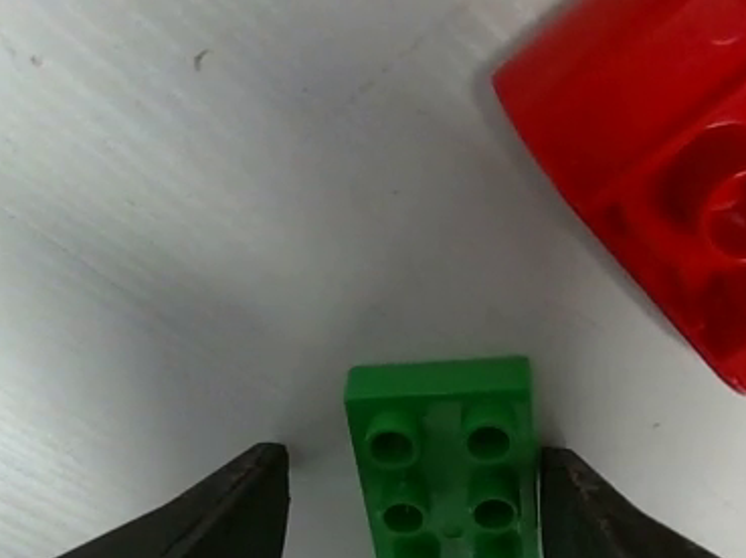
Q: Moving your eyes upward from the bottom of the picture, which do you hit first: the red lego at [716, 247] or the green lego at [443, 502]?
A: the green lego
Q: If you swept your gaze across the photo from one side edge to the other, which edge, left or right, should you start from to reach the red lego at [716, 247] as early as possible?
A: right
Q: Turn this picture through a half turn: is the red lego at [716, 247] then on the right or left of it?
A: left
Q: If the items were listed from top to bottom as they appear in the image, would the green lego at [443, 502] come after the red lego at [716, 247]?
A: yes
